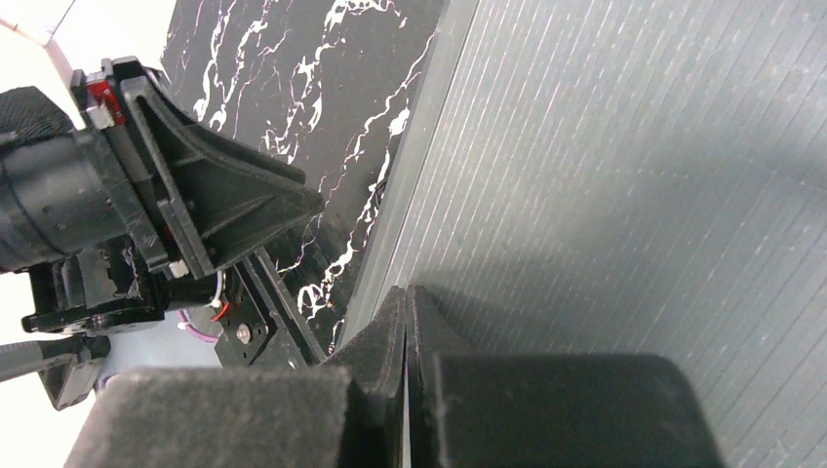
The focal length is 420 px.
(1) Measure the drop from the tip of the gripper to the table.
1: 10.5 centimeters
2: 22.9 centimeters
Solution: 1
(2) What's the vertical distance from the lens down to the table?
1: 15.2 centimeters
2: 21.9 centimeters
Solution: 2
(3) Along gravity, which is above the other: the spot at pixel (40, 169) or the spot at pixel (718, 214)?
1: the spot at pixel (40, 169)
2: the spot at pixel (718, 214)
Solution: 1
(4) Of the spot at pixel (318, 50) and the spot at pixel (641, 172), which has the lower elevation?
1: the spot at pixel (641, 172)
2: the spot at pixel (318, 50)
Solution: 2
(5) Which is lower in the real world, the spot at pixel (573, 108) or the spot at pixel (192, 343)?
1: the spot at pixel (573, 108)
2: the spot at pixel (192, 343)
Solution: 2
